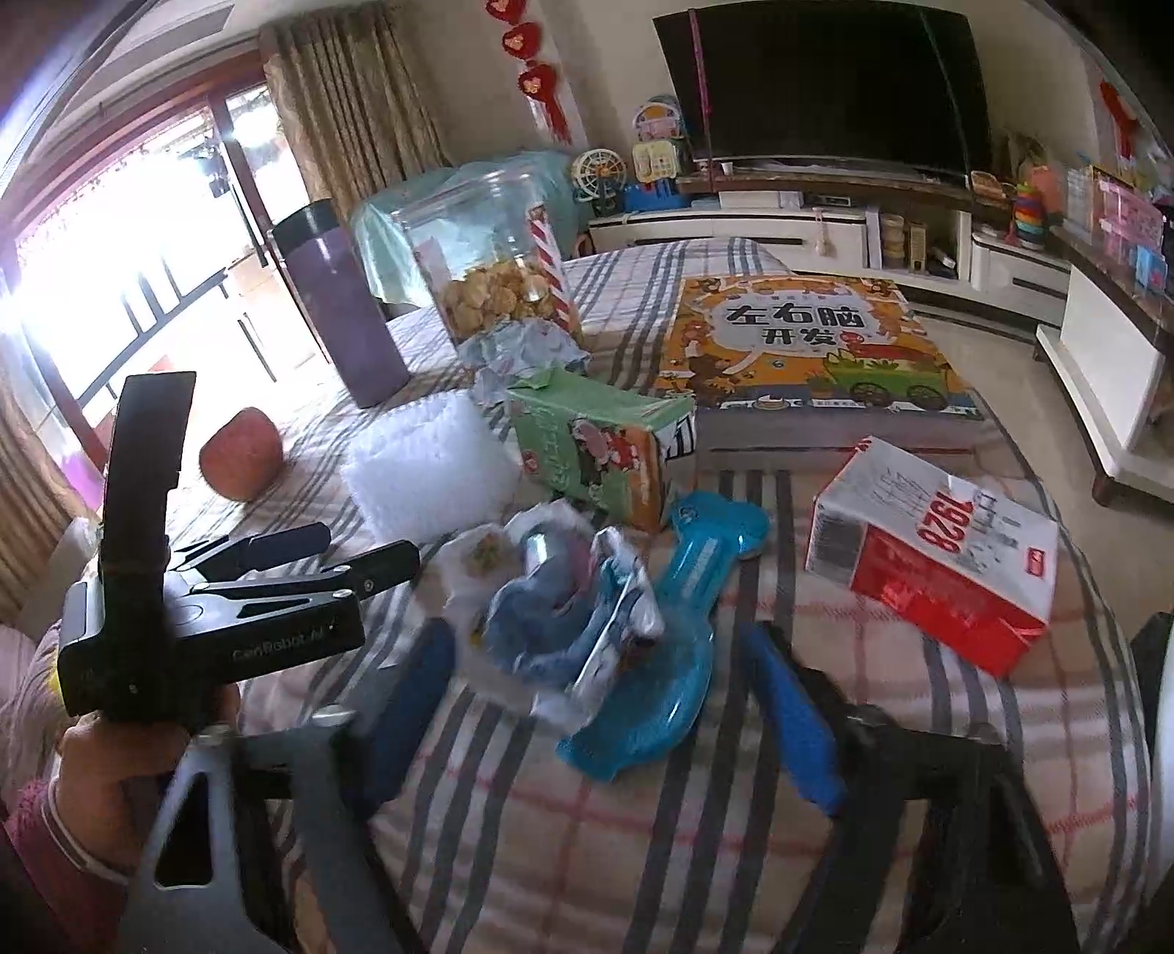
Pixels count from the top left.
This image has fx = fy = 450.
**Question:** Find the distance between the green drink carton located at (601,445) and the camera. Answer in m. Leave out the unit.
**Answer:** 0.177

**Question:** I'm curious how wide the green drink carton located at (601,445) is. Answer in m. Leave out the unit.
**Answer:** 0.051

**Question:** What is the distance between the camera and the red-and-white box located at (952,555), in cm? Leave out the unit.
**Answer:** 9.8

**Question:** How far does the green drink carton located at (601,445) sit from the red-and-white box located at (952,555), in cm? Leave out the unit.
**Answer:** 13.2

